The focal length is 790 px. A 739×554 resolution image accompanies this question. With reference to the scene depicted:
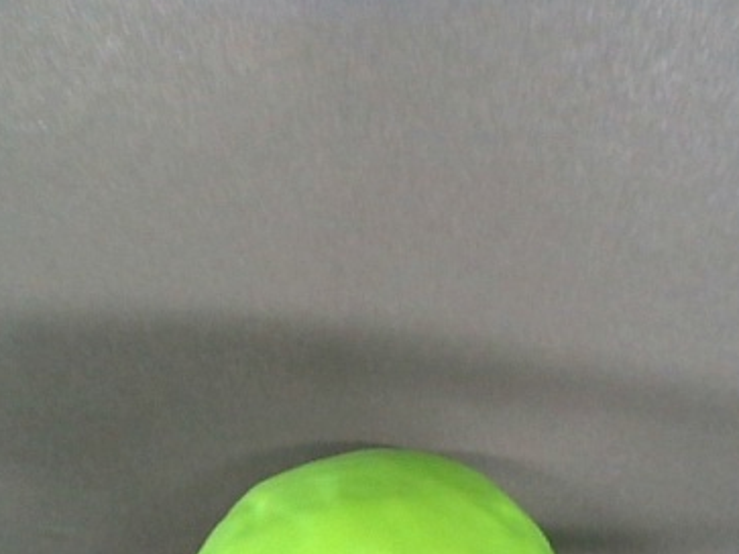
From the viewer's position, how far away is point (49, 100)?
0.549 feet

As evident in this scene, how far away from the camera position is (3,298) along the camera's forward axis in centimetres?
17.2

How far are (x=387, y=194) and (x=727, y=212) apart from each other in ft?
0.225

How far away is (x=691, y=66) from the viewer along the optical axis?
15.4 cm

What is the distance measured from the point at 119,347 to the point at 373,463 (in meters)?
0.063

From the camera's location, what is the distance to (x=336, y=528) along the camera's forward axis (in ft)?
0.414

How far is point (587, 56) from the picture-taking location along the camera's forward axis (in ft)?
0.512

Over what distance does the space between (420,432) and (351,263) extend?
0.039 meters

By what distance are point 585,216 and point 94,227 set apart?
10.1 cm

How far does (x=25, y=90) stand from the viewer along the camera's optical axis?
6.60 inches

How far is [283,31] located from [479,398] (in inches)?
3.31

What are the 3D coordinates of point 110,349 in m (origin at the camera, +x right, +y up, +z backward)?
(-0.055, -0.016, -0.171)

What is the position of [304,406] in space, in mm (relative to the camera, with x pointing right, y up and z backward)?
(-14, -28, -168)

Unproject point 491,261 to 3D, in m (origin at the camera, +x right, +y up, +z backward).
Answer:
(0.025, 0.003, -0.161)

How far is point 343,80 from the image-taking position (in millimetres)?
161

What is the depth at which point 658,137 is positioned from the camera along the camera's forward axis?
0.156m

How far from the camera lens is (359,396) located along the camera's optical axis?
16.7 centimetres

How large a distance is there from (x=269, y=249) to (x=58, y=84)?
0.177 ft
